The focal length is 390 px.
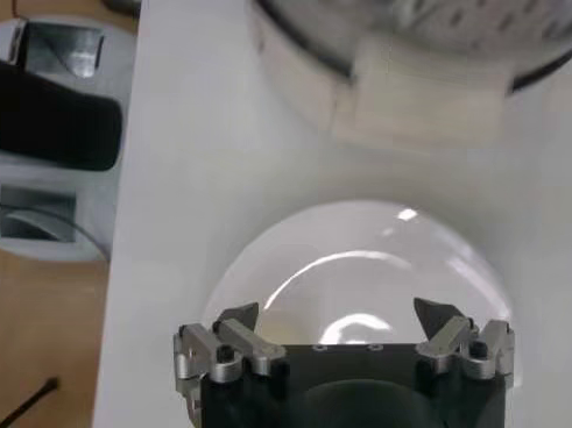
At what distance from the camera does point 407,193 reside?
38.9 cm

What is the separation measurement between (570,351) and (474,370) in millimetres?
336

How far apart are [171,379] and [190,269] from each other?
0.109 metres

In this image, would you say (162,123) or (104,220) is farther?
(104,220)

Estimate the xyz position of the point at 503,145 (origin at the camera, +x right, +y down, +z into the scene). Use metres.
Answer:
(0.232, -0.073, 0.389)

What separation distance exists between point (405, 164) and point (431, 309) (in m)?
0.230

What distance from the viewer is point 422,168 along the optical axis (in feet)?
1.281

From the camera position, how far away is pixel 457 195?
15.22 inches

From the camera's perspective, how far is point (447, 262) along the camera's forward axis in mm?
366

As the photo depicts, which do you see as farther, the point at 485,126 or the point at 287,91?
the point at 287,91

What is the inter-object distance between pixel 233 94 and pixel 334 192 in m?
0.145

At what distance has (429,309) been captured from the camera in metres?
0.193

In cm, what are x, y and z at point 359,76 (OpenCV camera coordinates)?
(3.9, -7.3, 20.3)

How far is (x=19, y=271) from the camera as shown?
3.732 ft

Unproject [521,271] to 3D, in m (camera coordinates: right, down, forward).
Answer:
(0.246, 0.060, 0.378)

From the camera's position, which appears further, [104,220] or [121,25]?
[121,25]

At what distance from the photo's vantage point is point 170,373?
1.259ft

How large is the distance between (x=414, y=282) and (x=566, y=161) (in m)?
0.214

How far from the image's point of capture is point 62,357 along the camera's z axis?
111.8 cm

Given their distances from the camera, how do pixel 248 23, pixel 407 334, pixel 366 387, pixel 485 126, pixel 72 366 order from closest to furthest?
pixel 366 387
pixel 485 126
pixel 407 334
pixel 248 23
pixel 72 366

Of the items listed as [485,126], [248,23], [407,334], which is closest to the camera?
[485,126]

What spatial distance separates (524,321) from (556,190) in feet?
0.472

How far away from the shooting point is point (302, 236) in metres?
0.368
